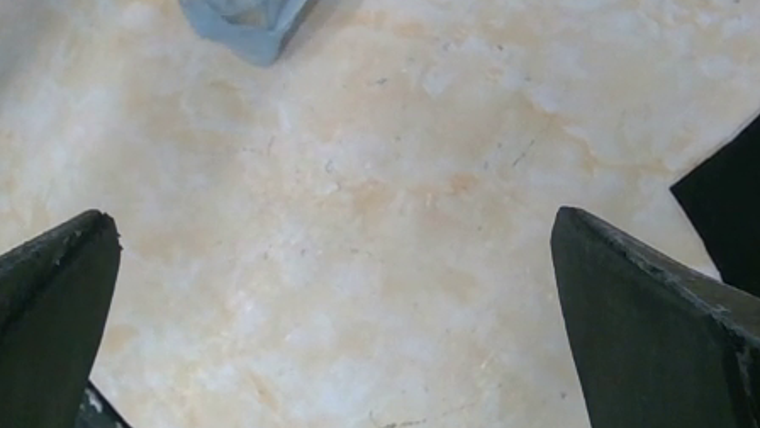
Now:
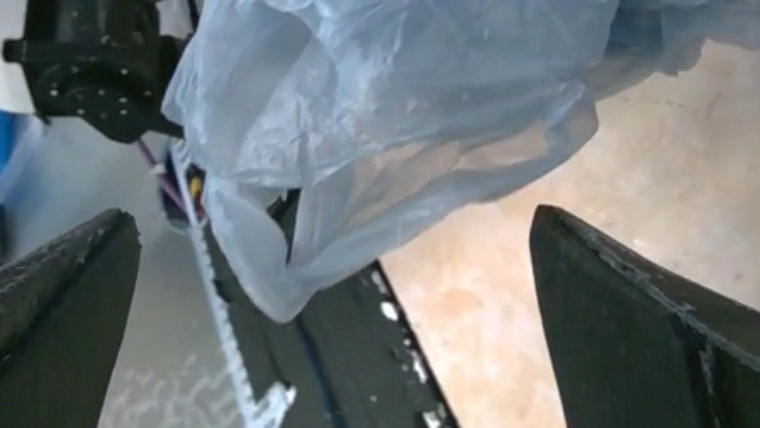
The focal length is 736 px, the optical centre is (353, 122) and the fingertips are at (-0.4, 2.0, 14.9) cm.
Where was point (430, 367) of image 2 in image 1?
[102, 396]
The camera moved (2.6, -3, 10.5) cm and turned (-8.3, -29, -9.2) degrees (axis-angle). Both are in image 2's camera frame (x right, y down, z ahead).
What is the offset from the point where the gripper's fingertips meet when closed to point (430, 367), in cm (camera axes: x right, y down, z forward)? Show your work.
Same point in image 1: (102, 396)
Lens distortion: small
Without the rotation = (102, 396) rotated by (8.3, 29, 9.2) degrees = (457, 258)
Shift in y = 258 − 367 = -109 px
Pixels from centre = 258 − 122 = 136 px
Depth = (focal length × move down − pixels from centre × move ahead) / shift = (736 × (-3) − 136 × 10.5) / (-109) = (-2208 − 1428) / (-109) = -3636 / (-109) = 33.4 cm
Right of the camera = (x − centre x) × depth / focal length = (430 − 353) × 33.4 / 736 = 3.5 cm
Down from the camera = (y − centre y) × depth / focal length = (367 − 122) × 33.4 / 736 = 11.1 cm
Offset = (right, down, depth) − fingertips = (3.5, 11.1, 33.4) − (-0.4, 2.0, 14.9) = (3.9, 9.1, 18.5) cm
Between the fingers? no
